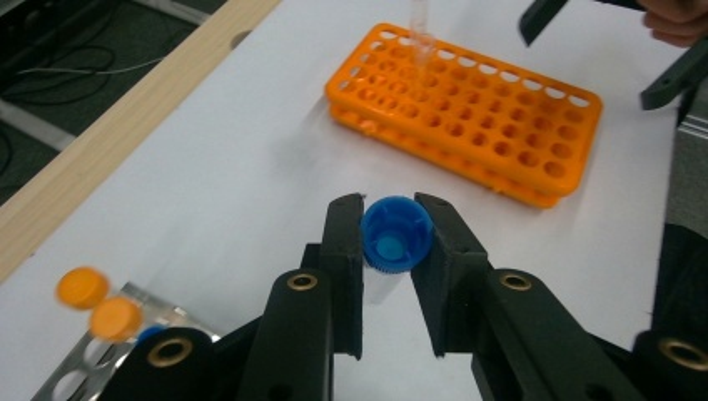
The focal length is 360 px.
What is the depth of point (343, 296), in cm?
7.9
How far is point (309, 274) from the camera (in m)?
0.075
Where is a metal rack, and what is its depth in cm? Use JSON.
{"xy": [75, 371], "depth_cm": 21.5}
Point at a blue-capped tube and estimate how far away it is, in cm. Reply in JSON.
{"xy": [396, 234], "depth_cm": 9.5}
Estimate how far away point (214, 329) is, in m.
0.288
